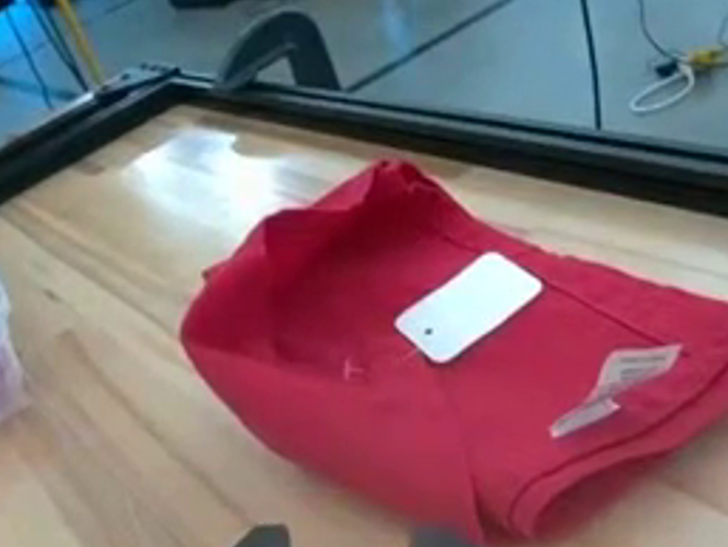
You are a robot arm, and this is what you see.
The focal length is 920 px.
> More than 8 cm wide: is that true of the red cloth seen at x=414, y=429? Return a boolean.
true
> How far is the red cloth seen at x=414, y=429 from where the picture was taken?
approximately 29.1 cm
